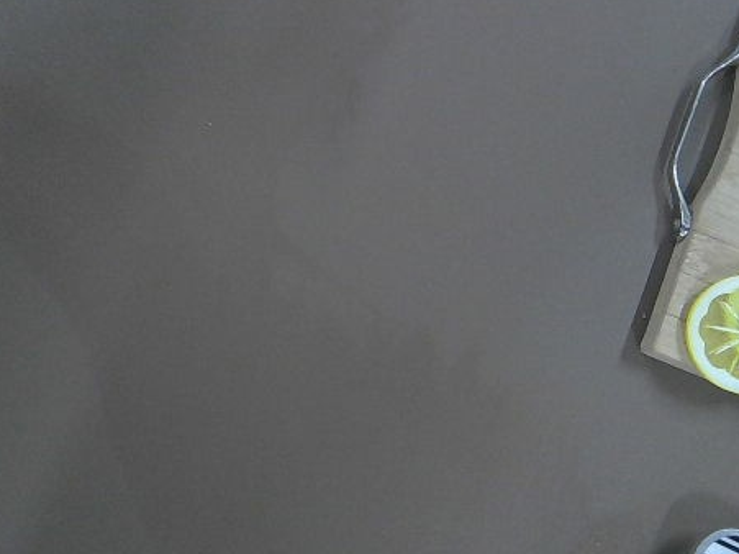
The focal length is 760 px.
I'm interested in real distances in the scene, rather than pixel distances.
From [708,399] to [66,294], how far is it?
32.4 centimetres

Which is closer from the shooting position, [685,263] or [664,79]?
[685,263]

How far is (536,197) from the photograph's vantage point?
392mm

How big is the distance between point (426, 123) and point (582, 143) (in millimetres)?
82

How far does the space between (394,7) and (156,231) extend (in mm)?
169

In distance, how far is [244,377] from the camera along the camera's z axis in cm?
37.3

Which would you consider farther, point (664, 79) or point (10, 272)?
point (664, 79)

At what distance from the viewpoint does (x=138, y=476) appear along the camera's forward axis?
364mm

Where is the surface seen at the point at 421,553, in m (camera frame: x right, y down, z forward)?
(0.025, 0.134, 0.365)

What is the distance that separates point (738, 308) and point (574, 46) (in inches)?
6.25

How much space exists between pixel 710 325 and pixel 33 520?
336mm

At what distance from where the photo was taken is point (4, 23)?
392 mm

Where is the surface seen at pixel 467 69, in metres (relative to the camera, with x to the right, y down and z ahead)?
(0.051, -0.108, 0.400)

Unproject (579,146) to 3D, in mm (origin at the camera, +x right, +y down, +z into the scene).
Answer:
(109, -68, 397)

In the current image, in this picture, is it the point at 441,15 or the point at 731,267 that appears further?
the point at 441,15

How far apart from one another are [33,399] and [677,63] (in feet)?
1.214

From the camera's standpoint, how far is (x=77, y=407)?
367 mm

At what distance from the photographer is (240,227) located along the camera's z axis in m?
0.383

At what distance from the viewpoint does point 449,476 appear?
37.1cm

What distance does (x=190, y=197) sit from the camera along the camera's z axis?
1.260 ft

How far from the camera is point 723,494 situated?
376 mm
